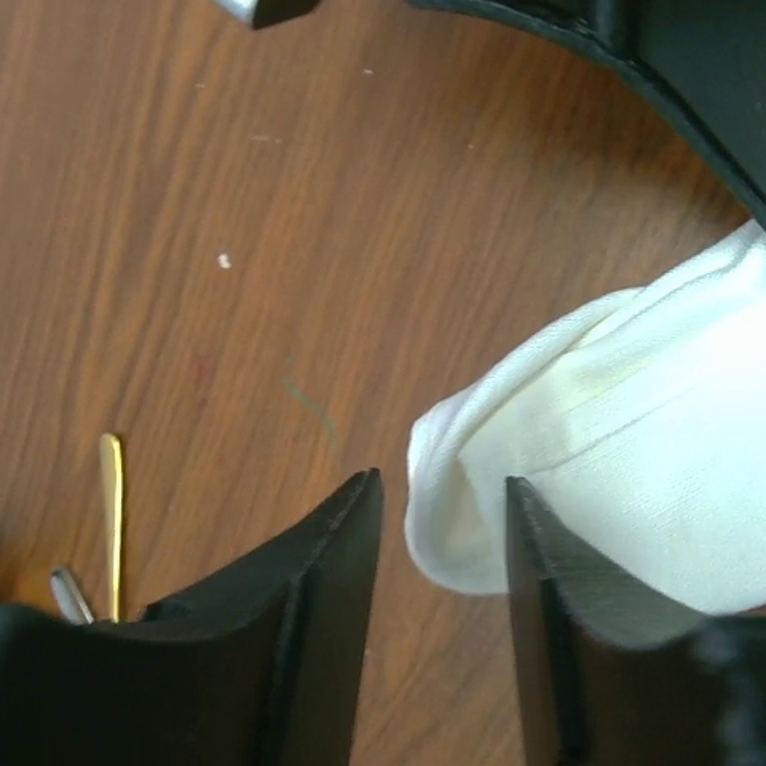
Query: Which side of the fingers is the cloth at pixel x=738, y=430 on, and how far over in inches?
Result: right by 2.8 in
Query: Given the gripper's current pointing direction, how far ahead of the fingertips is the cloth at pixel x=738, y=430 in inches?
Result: 0.5 in
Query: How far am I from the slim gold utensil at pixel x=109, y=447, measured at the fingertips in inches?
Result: 7.4 in
